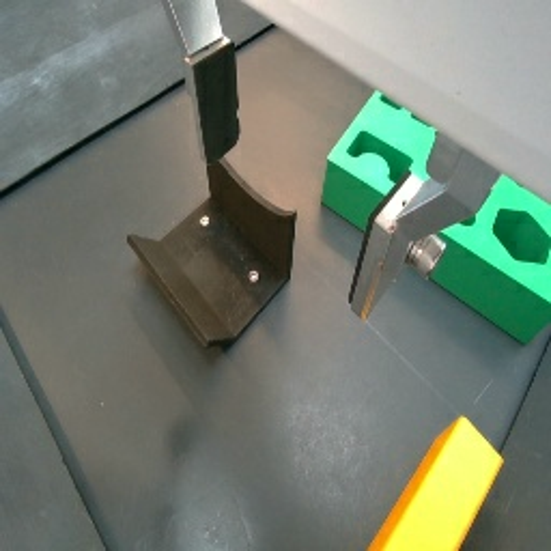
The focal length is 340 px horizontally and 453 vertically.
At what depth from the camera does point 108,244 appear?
0.36m

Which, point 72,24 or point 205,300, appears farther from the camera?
point 72,24

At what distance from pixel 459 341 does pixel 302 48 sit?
0.41m

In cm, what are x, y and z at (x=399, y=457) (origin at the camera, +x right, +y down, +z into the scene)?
(10.5, 11.1, 27.0)

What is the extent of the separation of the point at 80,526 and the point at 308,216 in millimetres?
294

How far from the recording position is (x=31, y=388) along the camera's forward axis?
29.0 cm

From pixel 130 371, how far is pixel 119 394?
0.02m

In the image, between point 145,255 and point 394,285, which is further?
point 394,285

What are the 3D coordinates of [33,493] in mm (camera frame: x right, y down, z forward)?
(-163, 113, 230)

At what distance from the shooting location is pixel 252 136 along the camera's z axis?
440 mm

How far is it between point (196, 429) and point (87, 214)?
0.23 m

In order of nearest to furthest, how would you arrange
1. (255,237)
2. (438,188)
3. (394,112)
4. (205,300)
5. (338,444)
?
(438,188), (338,444), (205,300), (255,237), (394,112)

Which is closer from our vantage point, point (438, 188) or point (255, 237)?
point (438, 188)

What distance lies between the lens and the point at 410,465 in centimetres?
26.7

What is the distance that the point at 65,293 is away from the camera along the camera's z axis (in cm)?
33.1

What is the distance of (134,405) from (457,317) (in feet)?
1.01

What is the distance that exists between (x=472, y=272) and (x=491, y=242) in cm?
2.6

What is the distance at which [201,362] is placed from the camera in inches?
11.92

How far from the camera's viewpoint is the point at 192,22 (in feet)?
0.47

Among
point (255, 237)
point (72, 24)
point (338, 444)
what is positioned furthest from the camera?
point (72, 24)

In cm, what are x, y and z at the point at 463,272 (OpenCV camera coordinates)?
(18.4, -0.2, 31.6)

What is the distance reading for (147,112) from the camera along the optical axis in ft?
1.50

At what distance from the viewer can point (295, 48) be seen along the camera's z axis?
1.756ft
